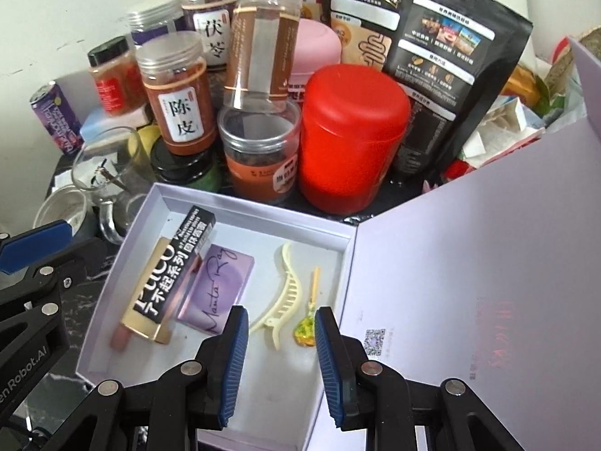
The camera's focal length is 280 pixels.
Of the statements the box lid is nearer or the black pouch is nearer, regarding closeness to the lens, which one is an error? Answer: The black pouch is nearer.
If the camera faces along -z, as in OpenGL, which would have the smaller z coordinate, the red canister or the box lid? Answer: The red canister.
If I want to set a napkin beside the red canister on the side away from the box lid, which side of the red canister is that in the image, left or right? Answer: Left.
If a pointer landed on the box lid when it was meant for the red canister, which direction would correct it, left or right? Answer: Left.
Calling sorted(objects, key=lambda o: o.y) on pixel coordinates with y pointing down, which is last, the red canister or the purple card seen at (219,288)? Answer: The purple card.
